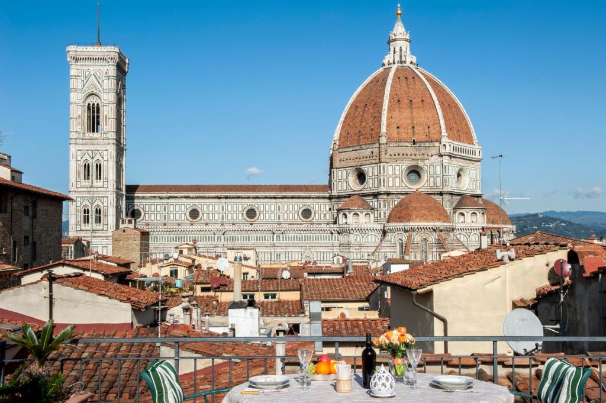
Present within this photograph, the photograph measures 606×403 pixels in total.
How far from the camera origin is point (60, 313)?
14695 mm

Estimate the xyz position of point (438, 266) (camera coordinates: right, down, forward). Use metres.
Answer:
(3.08, 1.48, 15.95)

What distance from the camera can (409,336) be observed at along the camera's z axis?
205 inches

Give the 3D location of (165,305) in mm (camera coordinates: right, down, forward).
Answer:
(-3522, 2651, 17984)

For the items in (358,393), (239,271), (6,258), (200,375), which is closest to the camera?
(358,393)

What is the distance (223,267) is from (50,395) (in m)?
18.7

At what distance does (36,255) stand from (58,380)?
2607 cm

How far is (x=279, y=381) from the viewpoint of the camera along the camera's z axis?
531cm

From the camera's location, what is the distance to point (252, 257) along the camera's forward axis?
58.5 m

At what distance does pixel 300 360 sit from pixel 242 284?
2307cm

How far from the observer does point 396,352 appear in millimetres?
5270

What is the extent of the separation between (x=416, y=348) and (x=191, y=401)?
352 cm

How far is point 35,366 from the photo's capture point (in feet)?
20.2

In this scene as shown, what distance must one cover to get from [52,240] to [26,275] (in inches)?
500

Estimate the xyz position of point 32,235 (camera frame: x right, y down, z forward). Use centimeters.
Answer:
(-1132, 144, 2944)

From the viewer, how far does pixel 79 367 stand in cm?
1043

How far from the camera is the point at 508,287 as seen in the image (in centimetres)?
1282

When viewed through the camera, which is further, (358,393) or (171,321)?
(171,321)

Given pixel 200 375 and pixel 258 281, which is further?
pixel 258 281

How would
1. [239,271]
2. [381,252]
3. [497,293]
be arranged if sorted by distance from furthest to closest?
[381,252], [239,271], [497,293]

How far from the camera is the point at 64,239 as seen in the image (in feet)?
185

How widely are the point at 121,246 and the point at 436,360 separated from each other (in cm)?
4243

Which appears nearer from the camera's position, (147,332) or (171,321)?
(147,332)
